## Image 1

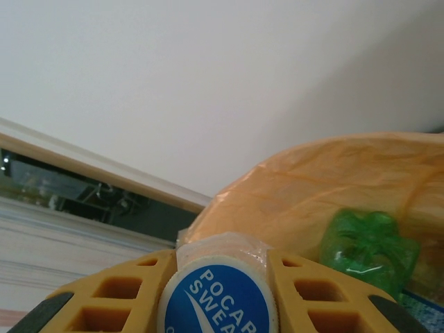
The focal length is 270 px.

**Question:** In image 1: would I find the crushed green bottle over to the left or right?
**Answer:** right

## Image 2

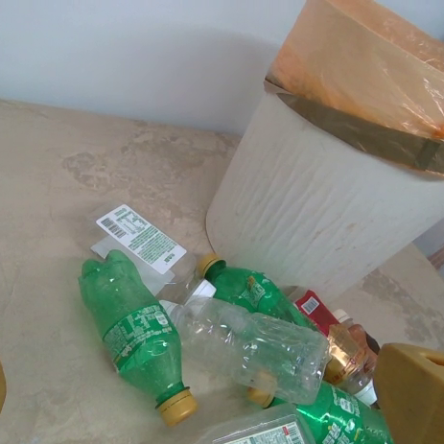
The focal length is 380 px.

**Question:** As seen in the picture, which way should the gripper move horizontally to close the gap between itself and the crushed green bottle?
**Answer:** left

